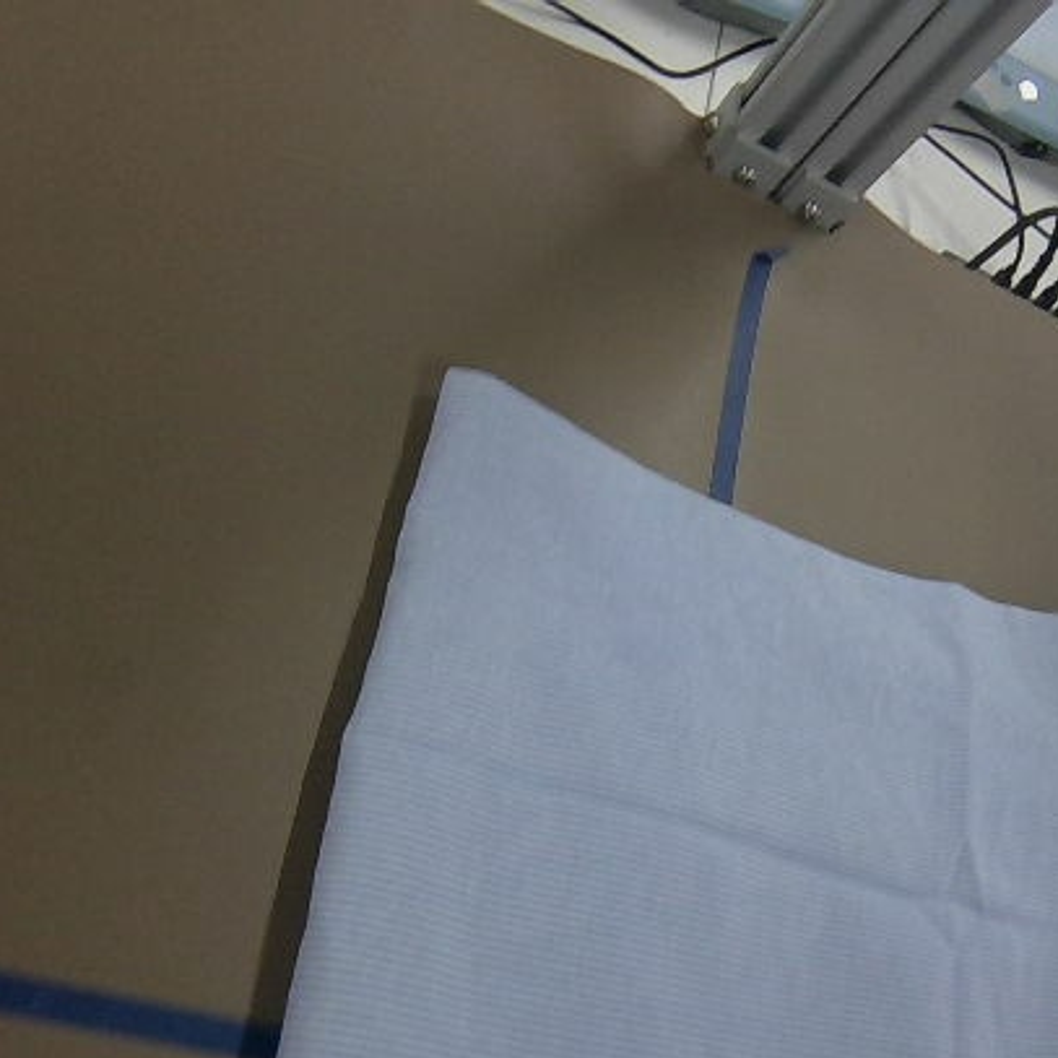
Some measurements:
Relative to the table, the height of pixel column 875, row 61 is 3.3 inches.
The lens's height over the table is 13.4 inches.
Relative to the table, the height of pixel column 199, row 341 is 0.0 inches.
